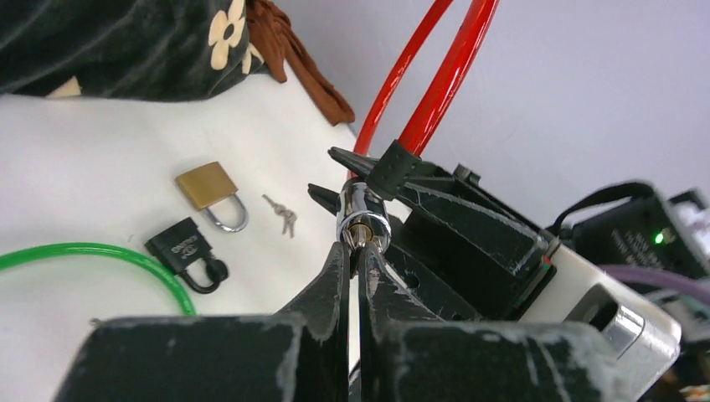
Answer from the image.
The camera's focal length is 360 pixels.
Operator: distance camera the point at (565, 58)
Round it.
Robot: 64 centimeters
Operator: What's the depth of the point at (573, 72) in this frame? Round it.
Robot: 64 centimeters
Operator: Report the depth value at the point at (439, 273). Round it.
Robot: 20 centimeters
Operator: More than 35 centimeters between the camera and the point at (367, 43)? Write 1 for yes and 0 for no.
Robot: 1
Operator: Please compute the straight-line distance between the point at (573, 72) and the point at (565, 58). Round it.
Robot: 3 centimeters
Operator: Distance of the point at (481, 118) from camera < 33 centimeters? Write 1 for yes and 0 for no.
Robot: 0
